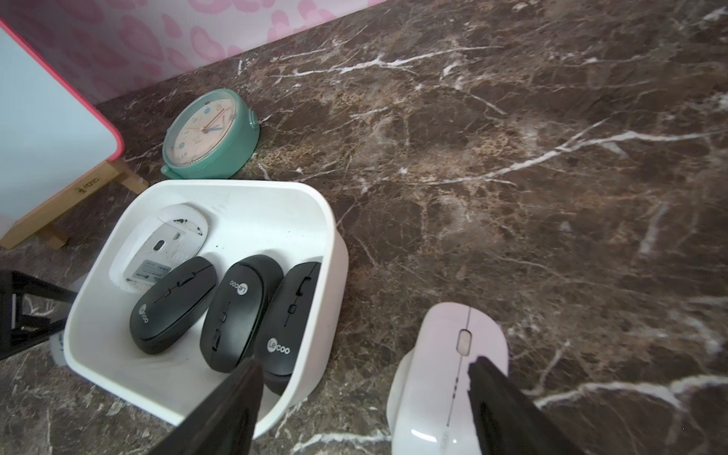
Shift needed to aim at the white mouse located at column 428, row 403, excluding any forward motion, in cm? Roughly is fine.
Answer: 4 centimeters right; 7 centimeters down
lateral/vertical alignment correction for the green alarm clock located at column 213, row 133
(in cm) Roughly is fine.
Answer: 19 centimeters left; 4 centimeters up
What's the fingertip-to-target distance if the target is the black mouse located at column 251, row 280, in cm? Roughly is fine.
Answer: 16 centimeters
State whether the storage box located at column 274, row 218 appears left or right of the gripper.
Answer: Left
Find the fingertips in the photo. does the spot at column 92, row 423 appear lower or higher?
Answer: Lower
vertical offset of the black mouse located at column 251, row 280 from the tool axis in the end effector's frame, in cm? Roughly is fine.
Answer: 5 centimeters down
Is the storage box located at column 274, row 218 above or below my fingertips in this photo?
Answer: Above
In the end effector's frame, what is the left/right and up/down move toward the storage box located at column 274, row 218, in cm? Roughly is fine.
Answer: 9 centimeters left; 2 centimeters down
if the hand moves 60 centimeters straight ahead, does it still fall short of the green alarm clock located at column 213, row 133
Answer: Nope
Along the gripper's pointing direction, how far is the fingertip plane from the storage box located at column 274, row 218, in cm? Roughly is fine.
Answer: 17 centimeters
